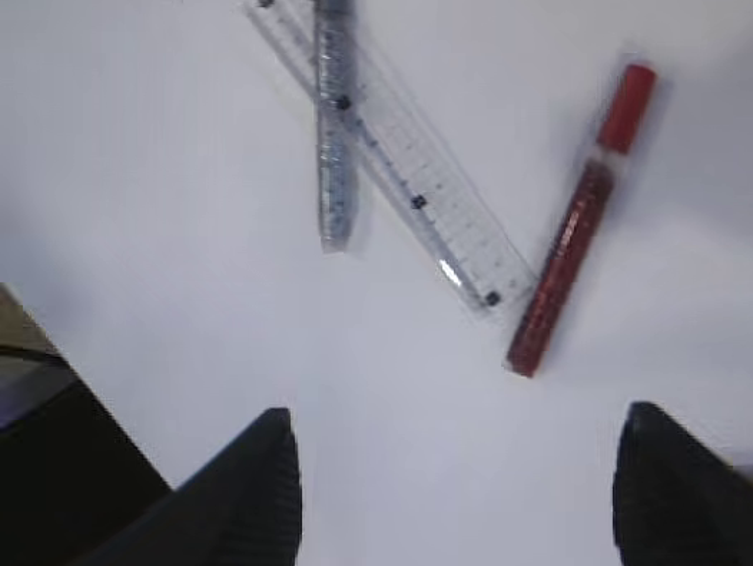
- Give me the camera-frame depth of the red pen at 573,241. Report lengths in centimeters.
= 28.1
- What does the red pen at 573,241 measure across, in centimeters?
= 1.4
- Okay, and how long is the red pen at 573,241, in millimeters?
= 133
